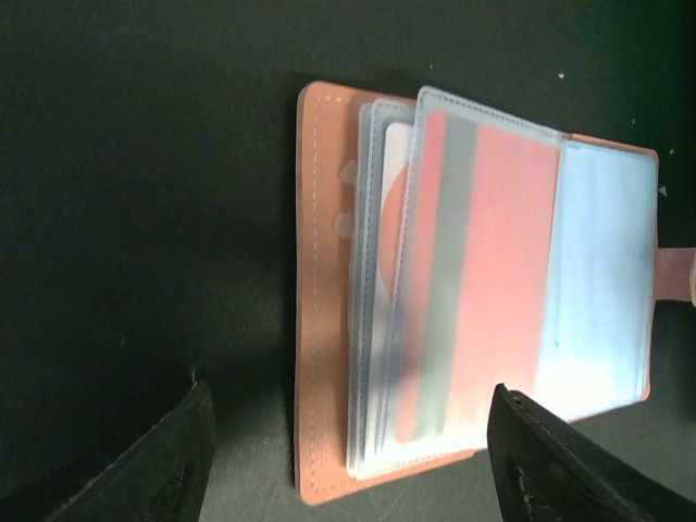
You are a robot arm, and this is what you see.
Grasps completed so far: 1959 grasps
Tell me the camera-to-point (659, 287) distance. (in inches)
6.9 inches.

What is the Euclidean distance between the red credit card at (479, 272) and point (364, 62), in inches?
2.6 inches.

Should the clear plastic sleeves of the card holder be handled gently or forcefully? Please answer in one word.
Gently.

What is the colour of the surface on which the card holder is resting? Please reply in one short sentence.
The surface is a very dark, nearly black colour.

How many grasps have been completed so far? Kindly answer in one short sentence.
A total of 1959 grasps have been completed so far.

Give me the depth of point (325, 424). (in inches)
4.3 inches.

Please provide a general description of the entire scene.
An open card holder with a salmon-orange cover and clear plastic sleeves lies on a dark surface. A reddish card with a grey stripe is visible through one of the sleeves. Two dark gripper fingers extend into view from the lower edge of the photo.

